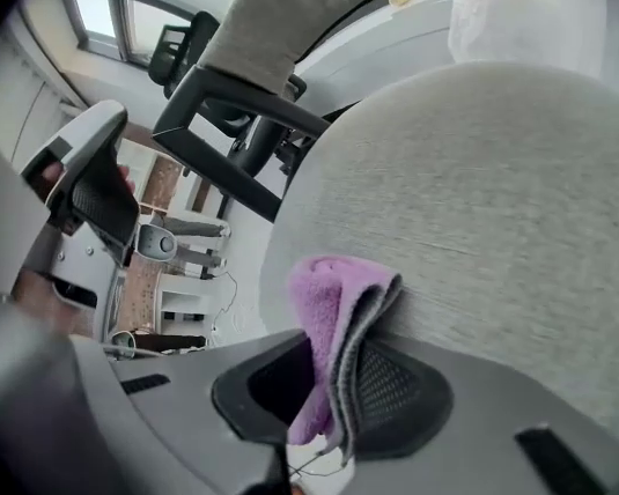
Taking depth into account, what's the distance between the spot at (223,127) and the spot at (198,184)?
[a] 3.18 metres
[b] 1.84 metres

[b] 1.84 metres

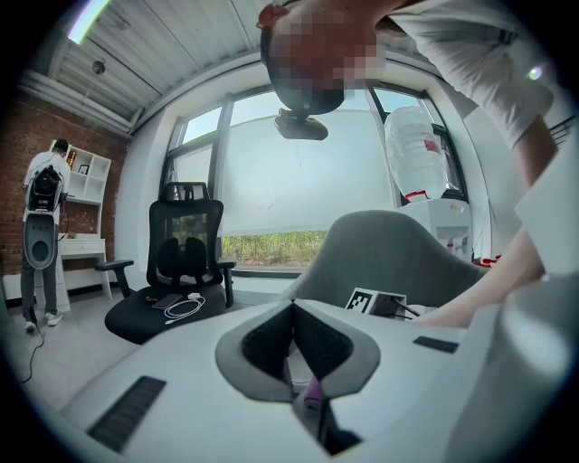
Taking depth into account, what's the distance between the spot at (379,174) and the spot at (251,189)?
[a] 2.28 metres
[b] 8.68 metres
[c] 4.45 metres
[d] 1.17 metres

[d] 1.17 metres

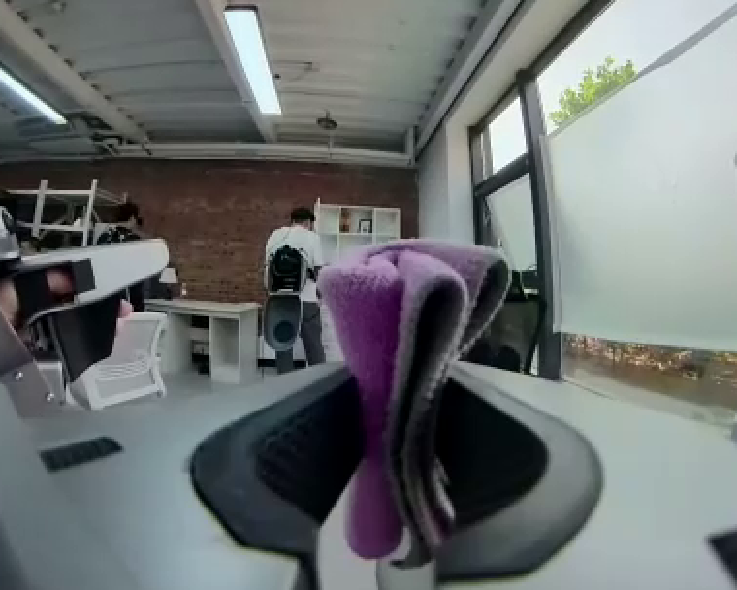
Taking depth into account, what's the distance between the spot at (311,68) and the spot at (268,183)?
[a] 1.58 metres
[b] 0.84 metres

[a] 1.58 metres

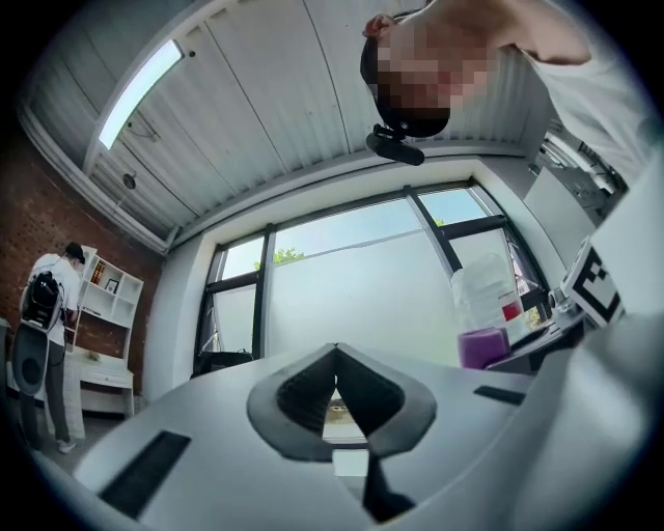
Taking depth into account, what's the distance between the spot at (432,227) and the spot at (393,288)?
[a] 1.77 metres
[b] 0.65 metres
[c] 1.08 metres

[b] 0.65 metres

